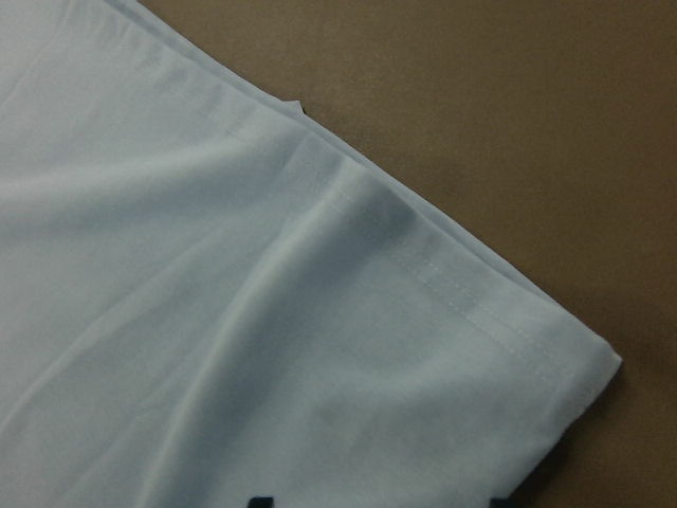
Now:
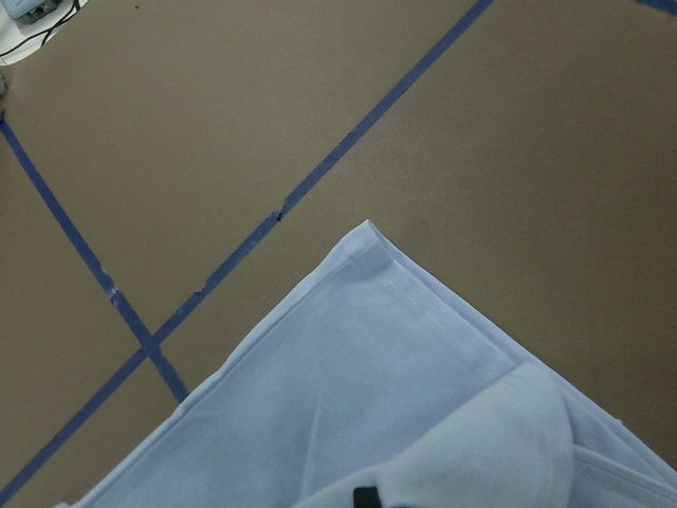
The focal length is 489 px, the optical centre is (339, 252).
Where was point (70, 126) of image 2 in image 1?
out of view
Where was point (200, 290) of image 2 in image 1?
out of view
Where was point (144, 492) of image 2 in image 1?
out of view
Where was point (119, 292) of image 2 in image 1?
out of view
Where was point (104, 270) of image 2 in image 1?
out of view
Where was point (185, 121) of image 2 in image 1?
out of view
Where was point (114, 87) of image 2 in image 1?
out of view
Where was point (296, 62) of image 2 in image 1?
out of view
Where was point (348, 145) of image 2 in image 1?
out of view
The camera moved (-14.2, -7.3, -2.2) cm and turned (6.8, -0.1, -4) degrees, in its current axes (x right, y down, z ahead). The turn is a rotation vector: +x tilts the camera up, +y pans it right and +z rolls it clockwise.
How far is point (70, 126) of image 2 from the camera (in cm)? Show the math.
In image 1: out of view, so can't triangulate
Depth by eye ≈ 46.8 cm
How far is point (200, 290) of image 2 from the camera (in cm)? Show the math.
In image 1: out of view, so can't triangulate
Depth by eye ≈ 34.3 cm
